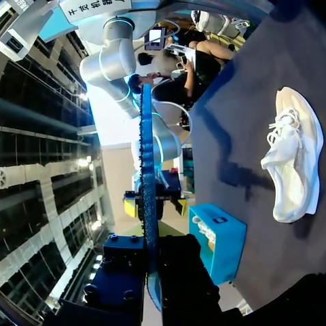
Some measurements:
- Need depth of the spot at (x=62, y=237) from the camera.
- 389.6 cm
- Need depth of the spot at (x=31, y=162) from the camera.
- 311.5 cm
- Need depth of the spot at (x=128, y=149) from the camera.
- 240.4 cm
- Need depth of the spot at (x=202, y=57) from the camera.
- 103.8 cm
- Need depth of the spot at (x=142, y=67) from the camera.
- 195.8 cm
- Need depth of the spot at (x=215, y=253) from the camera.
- 42.5 cm
